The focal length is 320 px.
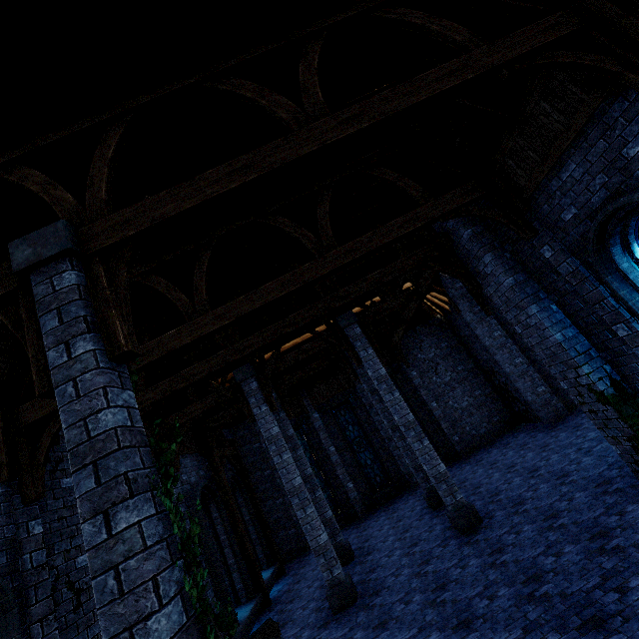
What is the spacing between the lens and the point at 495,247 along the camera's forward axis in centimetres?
773

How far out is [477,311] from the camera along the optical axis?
51.6 feet

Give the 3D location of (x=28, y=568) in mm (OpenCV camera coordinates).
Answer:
(-4672, 3999, 5129)

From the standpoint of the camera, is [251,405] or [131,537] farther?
[251,405]

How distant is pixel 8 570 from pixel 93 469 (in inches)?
179

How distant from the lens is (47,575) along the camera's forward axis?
534 centimetres

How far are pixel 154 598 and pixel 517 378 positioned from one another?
1612 centimetres

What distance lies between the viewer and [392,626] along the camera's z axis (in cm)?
665

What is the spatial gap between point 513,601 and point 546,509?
10.1ft

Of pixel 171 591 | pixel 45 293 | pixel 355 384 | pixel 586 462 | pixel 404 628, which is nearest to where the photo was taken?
pixel 171 591

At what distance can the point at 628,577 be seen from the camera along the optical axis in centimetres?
478

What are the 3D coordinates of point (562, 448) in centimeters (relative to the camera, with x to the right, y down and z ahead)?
(817, 434, 1073)

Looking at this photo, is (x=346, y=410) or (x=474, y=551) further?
(x=346, y=410)

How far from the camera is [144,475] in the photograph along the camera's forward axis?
2783 millimetres

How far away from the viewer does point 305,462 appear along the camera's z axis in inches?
494

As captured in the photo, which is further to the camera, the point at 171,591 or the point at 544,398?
the point at 544,398

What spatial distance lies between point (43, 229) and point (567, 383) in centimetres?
970

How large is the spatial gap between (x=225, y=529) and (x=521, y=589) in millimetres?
9641

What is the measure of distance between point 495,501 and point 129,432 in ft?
35.2

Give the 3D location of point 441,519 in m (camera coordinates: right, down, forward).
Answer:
(4.03, 6.60, 10.53)

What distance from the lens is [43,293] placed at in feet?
10.7

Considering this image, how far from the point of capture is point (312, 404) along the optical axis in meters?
17.9

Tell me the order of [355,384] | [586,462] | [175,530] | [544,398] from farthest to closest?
[355,384]
[544,398]
[586,462]
[175,530]
